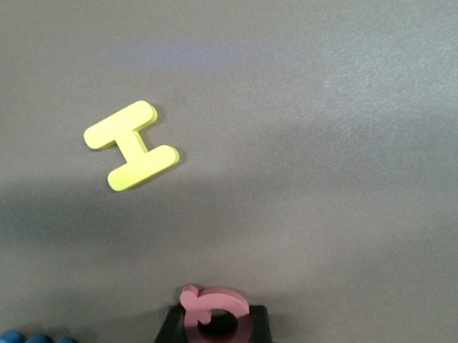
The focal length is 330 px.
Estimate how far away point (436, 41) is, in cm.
13.4
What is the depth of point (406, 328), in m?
0.155
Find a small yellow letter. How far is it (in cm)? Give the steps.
Location: (121, 128)
Edges: (114, 113), (148, 177)
Apparent size = √((148 − 114)² + (177 − 113)²) = 72 px
Actual size ≈ 3.0 cm
Depth = focal length × actual size / apparent size = 330 × 3.0 / 72 = 13.8 cm
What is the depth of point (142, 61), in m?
0.139
